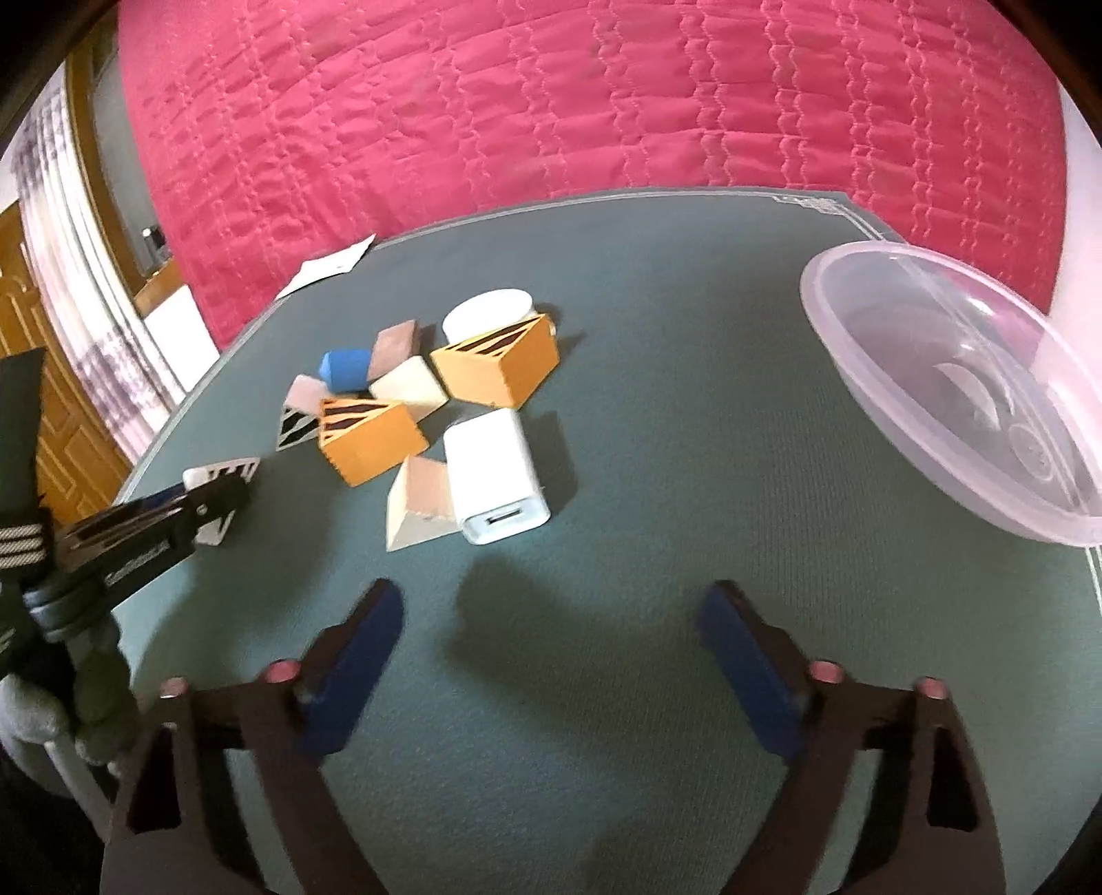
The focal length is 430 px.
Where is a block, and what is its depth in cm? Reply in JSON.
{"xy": [499, 367], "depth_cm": 17.6}
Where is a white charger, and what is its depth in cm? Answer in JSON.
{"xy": [499, 501], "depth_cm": 13.8}
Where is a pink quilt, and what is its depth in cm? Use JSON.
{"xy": [461, 119], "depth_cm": 39.1}
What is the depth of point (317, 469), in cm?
20.2
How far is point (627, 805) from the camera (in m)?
0.085
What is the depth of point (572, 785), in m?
0.091
